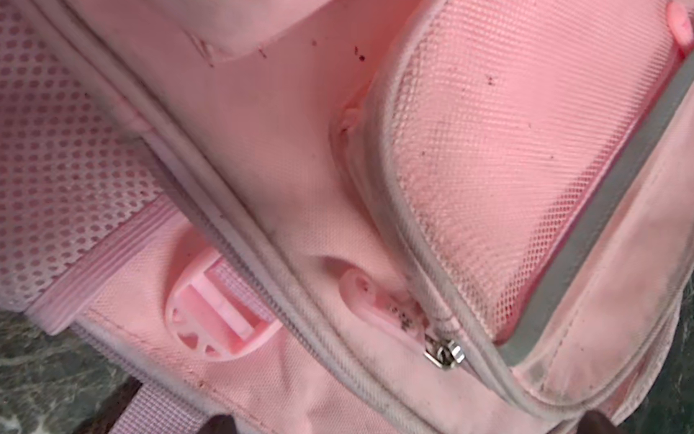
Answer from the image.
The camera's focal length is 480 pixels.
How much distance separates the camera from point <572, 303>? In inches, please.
6.2in
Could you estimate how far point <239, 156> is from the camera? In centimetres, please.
12.4cm
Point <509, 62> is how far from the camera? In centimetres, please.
14.6cm
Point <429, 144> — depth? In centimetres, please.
12.8cm
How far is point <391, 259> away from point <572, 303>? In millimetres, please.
64mm
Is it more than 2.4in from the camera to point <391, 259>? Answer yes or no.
Yes
